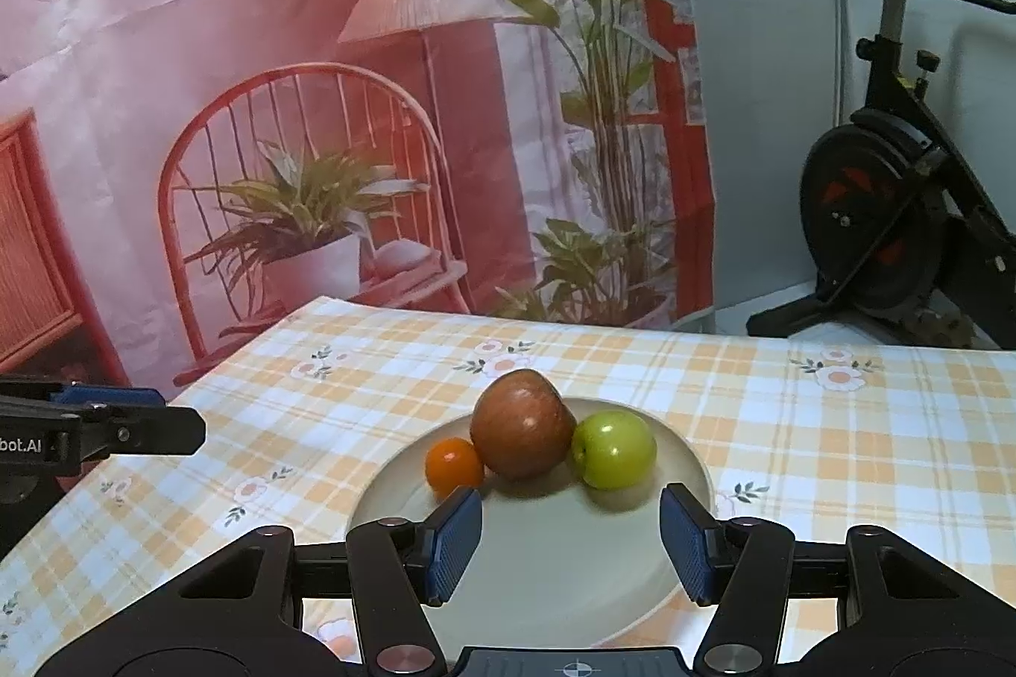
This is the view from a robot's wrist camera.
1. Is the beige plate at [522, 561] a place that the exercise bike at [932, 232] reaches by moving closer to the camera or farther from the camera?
closer
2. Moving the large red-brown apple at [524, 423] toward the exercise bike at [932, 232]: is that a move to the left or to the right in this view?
right
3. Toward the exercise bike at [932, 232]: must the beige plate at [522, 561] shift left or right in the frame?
right
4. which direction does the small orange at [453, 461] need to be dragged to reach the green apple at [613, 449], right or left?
right
